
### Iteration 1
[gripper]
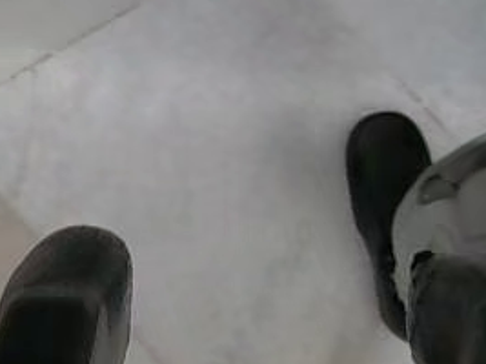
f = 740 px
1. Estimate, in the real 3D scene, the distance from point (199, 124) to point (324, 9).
14.6 cm

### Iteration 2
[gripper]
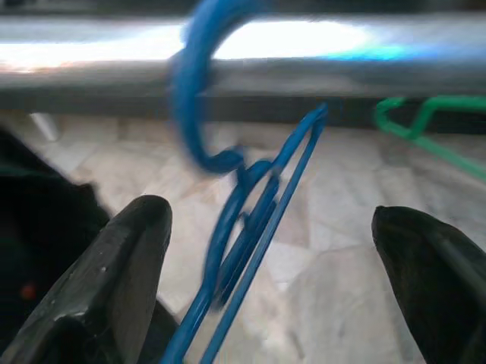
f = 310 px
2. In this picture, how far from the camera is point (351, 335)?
82.6 cm
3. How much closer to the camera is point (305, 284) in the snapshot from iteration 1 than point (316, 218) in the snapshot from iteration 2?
37.6 cm
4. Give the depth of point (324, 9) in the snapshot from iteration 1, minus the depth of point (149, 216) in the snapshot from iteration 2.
56.1 cm
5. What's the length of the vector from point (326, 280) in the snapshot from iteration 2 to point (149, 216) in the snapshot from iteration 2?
91.6 cm
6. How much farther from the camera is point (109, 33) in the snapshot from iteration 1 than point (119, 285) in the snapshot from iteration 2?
59.2 cm
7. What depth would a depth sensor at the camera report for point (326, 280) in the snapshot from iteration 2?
91.1 cm
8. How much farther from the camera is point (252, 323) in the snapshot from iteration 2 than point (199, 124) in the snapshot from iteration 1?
19.0 cm
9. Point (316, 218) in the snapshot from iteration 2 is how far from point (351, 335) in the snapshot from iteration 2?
36.0 cm
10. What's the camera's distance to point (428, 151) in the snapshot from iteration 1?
62.3 cm
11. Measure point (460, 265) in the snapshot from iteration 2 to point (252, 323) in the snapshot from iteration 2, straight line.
86.2 cm
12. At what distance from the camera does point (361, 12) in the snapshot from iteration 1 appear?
64.2 cm
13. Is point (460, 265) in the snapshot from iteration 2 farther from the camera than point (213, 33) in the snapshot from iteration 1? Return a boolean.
false
